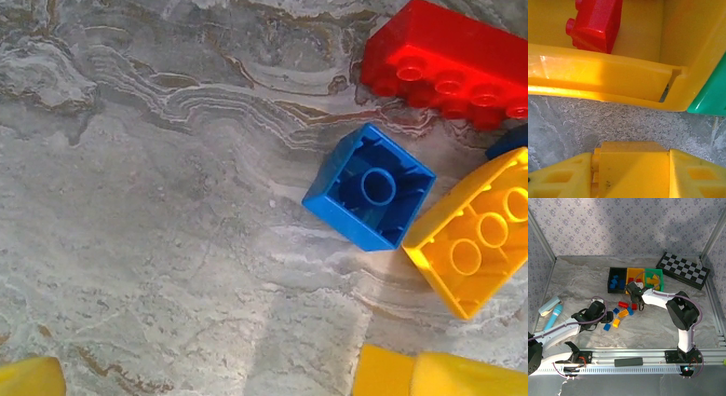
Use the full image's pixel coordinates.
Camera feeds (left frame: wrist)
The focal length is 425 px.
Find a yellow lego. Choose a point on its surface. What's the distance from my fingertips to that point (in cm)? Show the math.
Where the fingertips would meet: pixel (234, 378), depth ≈ 9.3 cm
Yellow lego: pixel (485, 230), depth ≈ 15.5 cm
Forward = object depth − fingertip depth = 15.5 − 9.3 = 6.2 cm
Right of the fingertips ≈ 9.4 cm
Down from the fingertips ≈ -3.1 cm
Total distance = √(forward² + right² + down²) = √(6.2² + 9.4² + (-3.1)²) = 11.7 cm
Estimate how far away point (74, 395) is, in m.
0.14
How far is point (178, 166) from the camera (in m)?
0.15
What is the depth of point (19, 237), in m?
0.14
